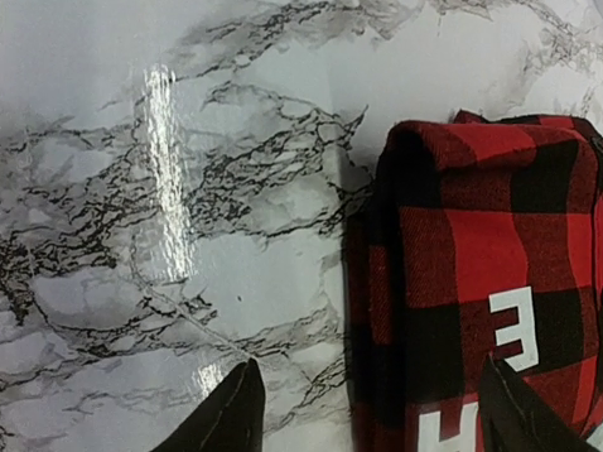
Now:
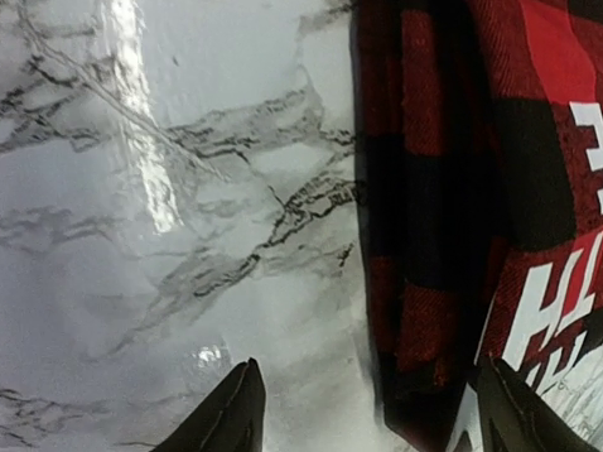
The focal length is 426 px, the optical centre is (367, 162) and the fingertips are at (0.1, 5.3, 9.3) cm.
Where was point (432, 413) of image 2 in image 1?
out of view
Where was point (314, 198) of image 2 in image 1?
[332, 376]
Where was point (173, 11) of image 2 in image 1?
[235, 265]
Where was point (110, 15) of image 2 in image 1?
[194, 270]
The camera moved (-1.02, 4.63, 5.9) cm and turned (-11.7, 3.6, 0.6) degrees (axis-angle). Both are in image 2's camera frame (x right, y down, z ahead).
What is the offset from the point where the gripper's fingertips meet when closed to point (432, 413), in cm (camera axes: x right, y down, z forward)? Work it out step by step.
Same point in image 1: out of view, so can't triangulate
Depth by eye ≈ 12.8 cm
Right of the camera ≈ 2.2 cm
Down from the camera ≈ 8.6 cm
From the fingertips = (right, down, depth) − fingertips = (2.2, 8.6, 12.8) − (0.1, 5.3, 9.3) = (2.1, 3.3, 3.5) cm
Between the fingers? no
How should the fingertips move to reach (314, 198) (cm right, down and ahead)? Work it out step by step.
Same point in image 1: (332, 376)
Lens distortion: too large to triangulate
Depth by eye ≈ 12.4 cm
Right of the camera = (x − centre x) × depth ÷ focal length = (314 − 367) × 12.4 ÷ 426 = -1.5 cm
Down from the camera = (y − centre y) × depth ÷ focal length = (198 − 162) × 12.4 ÷ 426 = 1.0 cm
From the fingertips = (right, down, depth) − fingertips = (-1.5, 1.0, 12.4) − (0.1, 5.3, 9.3) = (-1.6, -4.3, 3.1) cm
Between the fingers? no
